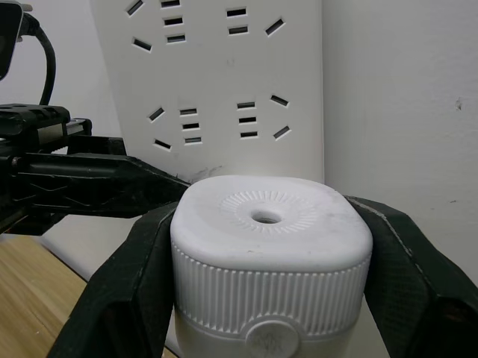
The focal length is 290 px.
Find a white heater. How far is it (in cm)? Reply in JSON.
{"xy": [270, 258], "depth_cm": 6.4}
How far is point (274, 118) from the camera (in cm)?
11.3
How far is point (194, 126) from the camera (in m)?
0.117
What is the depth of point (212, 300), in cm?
6.8
